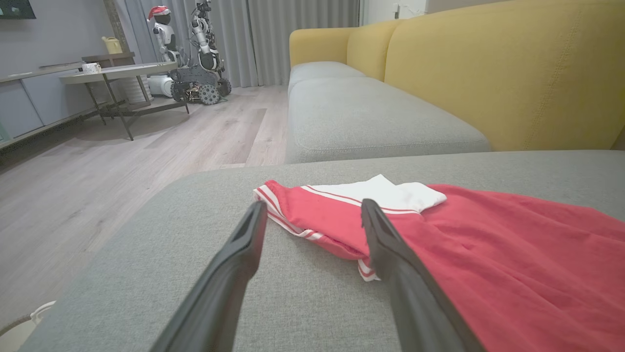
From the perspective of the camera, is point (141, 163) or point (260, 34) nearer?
point (141, 163)

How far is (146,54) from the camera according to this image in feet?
10.290

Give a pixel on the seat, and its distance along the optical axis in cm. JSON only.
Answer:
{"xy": [122, 273], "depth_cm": 25.4}

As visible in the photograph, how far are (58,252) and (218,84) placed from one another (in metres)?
2.337

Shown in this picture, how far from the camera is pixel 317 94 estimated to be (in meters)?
1.017

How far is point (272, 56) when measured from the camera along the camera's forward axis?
10.800 feet

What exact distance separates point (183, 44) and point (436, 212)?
394.9 centimetres

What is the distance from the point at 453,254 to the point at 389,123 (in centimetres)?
53.5

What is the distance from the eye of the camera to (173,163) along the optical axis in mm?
1339

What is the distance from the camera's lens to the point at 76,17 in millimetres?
2119

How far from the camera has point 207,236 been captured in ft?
0.947

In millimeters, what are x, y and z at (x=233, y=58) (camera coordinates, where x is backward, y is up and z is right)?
(-3255, 1769, -1083)

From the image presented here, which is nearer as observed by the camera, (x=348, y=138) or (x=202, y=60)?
(x=348, y=138)

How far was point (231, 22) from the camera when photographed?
303.9 centimetres

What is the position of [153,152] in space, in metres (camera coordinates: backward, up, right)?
(-1.479, 0.215, -0.998)

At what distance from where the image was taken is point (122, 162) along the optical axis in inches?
54.43

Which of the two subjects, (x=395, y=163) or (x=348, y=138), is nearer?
(x=395, y=163)

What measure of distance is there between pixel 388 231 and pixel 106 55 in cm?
300.5
